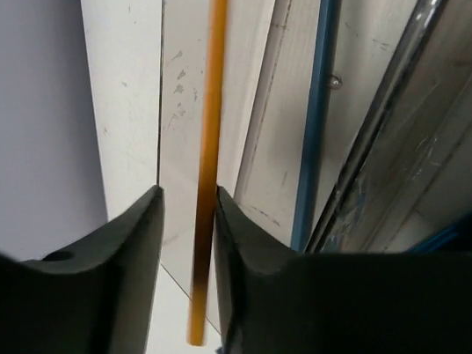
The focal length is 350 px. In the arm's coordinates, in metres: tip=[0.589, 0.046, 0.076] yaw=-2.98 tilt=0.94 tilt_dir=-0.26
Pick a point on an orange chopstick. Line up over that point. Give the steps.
Orange chopstick: pixel (209, 186)
Going straight down, the gripper lands at: (276, 153)
Gap right in the image ≈ 0.014 m (measured parallel to the ground, though from here the point appears left of the landing spot)
Gap up in the image ≈ 0.014 m (measured parallel to the ground, though from here the point appears below the landing spot)
Image right, in the arm's axes = (cos(yaw), sin(yaw)) = (cos(-2.98), sin(-2.98)) = (-0.987, -0.161)
Image up, in the arm's axes = (-sin(yaw), cos(yaw)) = (0.161, -0.987)
Move = gap right × image right + gap up × image up = 0.014 × (-0.987, -0.161) + 0.014 × (0.161, -0.987) = (-0.012, -0.016) m
Goal = tip + move = (0.589, 0.046) + (-0.012, -0.016) = (0.577, 0.030) m
Length of the move = √((-0.012)² + (-0.016)²) = 0.02000 m
Lined up to begin with (within 0.02 m)? 0.02000 ≥ 0.02, so no
